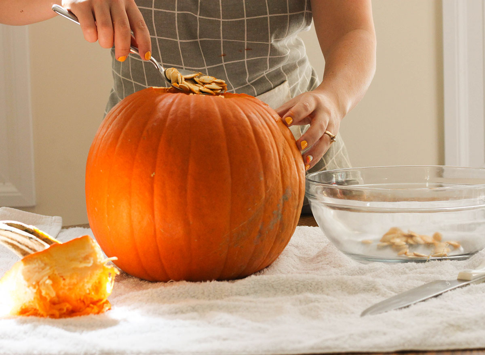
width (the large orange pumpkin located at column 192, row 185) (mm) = 237
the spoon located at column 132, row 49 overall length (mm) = 208
